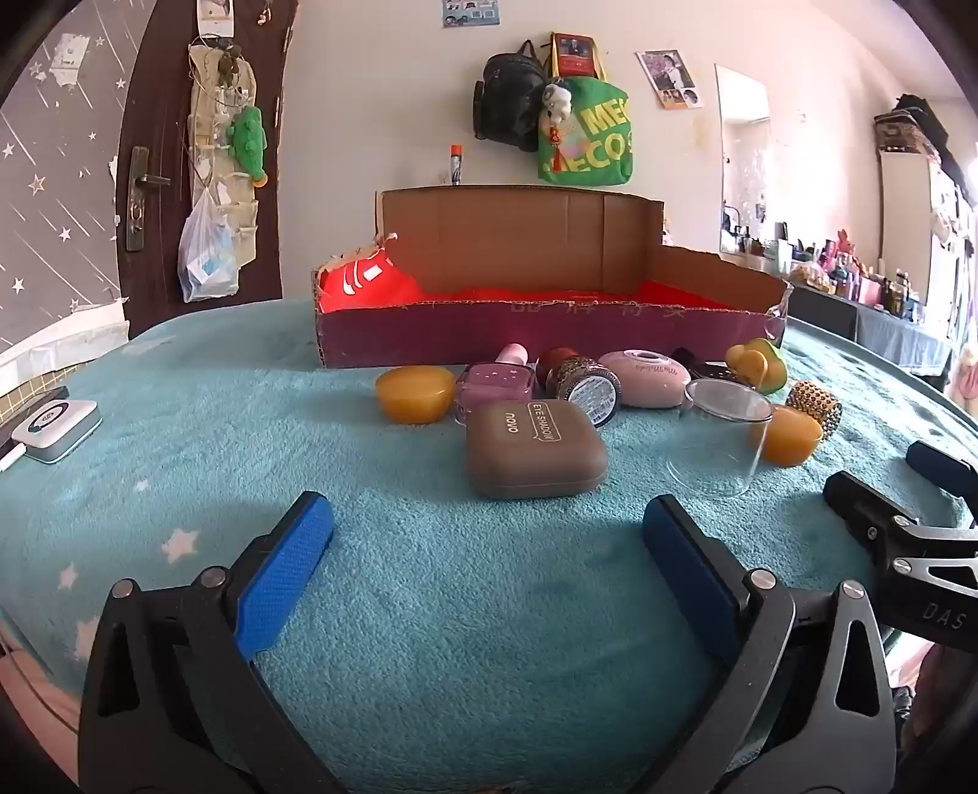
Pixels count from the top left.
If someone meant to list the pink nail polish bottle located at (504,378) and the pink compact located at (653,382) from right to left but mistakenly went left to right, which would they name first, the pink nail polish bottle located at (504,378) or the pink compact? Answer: The pink nail polish bottle.
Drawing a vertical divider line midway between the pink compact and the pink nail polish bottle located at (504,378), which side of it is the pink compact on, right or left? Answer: Right.
